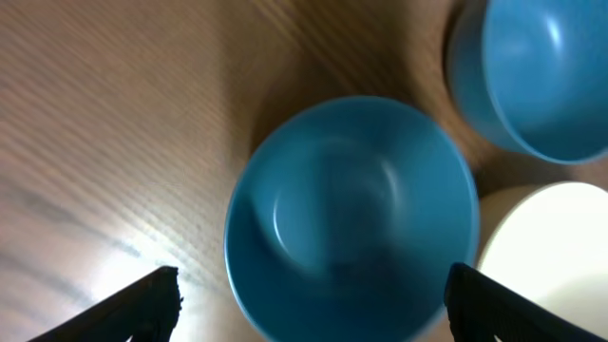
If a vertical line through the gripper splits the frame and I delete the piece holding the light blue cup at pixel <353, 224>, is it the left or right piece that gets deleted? right
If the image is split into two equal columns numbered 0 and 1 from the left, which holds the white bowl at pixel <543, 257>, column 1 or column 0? column 1
